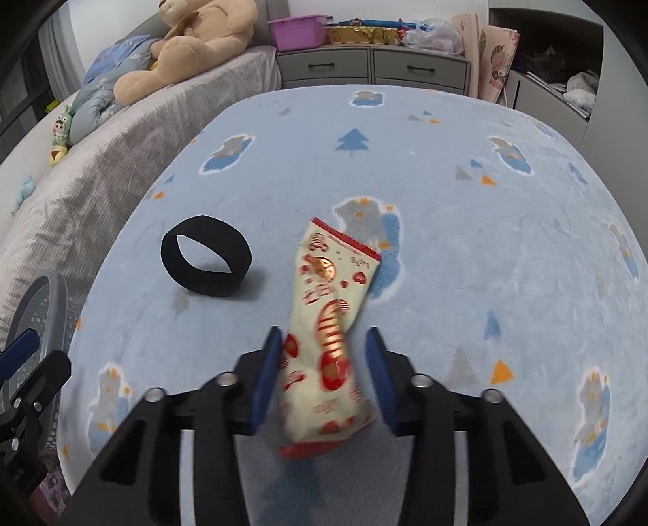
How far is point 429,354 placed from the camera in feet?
0.384

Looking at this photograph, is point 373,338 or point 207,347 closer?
point 373,338

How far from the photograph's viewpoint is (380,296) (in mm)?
139

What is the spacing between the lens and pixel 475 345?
11.5 centimetres

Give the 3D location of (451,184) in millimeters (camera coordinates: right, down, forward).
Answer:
(110, -75, 186)

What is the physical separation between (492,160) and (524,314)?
0.182 m

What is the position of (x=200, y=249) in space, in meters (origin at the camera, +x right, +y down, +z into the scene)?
(-0.096, -0.017, 0.175)

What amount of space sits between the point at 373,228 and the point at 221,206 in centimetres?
13.0

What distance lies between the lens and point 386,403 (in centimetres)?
7.6

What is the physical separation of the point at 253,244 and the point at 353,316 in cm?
9.0

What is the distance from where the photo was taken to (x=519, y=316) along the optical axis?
0.389 feet

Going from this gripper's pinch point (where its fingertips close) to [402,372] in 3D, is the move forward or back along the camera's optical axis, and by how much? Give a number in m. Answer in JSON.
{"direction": "back", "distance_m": 0.046}

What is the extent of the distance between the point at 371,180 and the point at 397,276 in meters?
0.094

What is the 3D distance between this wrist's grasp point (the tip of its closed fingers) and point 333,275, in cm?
3.4

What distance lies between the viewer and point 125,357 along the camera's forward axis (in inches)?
5.10

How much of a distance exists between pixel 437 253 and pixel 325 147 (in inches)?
6.27

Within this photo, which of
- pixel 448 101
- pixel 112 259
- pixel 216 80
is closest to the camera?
pixel 112 259

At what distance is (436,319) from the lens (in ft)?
0.416

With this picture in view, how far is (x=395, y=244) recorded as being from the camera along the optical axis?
0.158 m

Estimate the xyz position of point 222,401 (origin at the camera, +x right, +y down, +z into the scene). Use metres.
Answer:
(-0.032, 0.041, 0.065)

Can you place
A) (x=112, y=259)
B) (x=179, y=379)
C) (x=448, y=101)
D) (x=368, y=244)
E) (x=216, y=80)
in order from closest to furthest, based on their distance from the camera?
1. (x=179, y=379)
2. (x=368, y=244)
3. (x=112, y=259)
4. (x=448, y=101)
5. (x=216, y=80)

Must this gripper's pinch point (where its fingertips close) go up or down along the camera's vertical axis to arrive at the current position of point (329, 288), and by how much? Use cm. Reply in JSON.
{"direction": "up", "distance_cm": 2.8}

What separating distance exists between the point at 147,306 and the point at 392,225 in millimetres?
191

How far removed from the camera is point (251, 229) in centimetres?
17.9

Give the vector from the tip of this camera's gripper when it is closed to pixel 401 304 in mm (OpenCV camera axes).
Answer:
(42, -18, 6)

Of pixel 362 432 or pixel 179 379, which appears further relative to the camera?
pixel 179 379

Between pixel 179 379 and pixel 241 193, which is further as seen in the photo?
pixel 241 193
